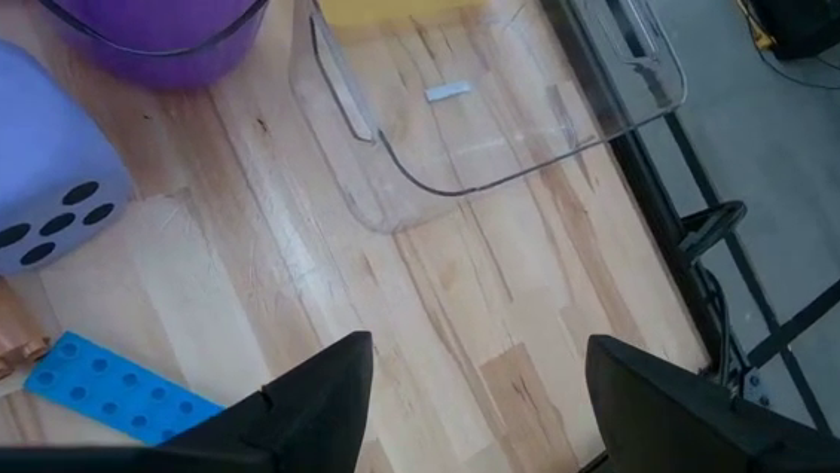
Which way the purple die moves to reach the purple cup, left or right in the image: right.
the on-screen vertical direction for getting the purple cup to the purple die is down
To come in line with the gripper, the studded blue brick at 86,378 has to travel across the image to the right.
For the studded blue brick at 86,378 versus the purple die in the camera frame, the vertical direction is down.
